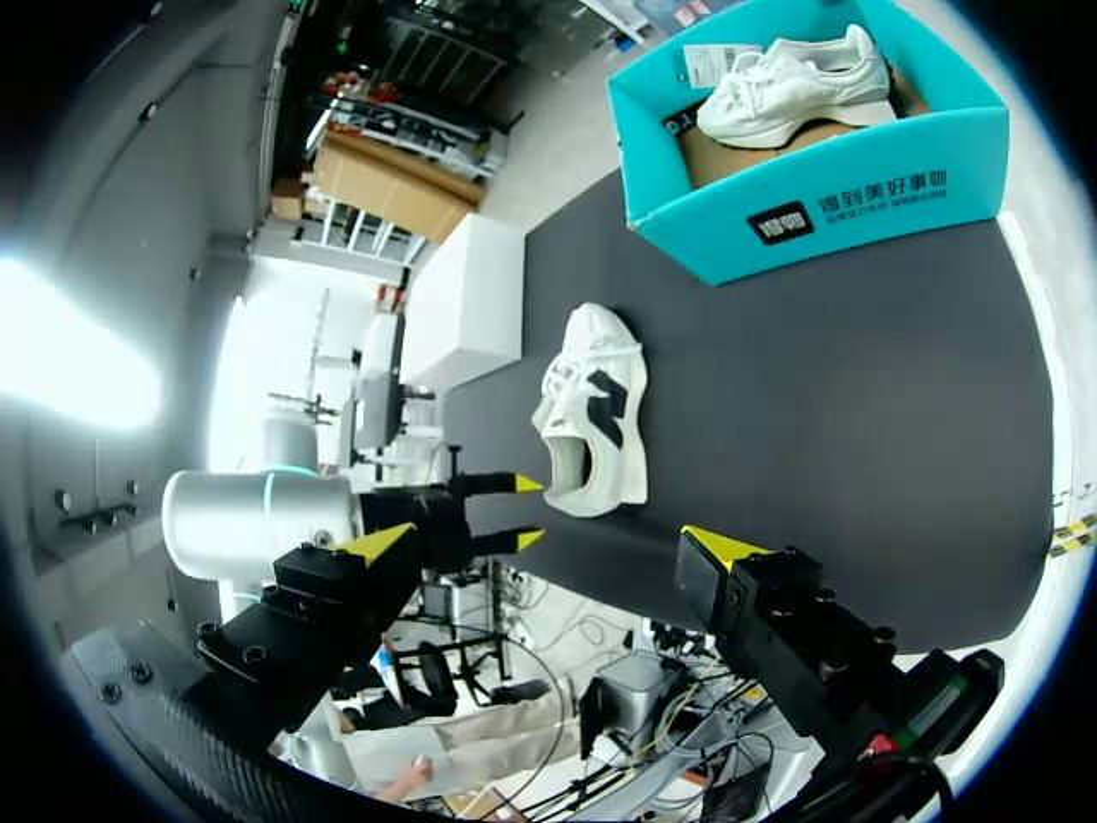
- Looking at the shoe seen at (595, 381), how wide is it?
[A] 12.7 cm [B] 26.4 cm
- [A] 12.7 cm
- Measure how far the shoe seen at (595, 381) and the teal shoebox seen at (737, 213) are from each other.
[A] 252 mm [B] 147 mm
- [A] 252 mm
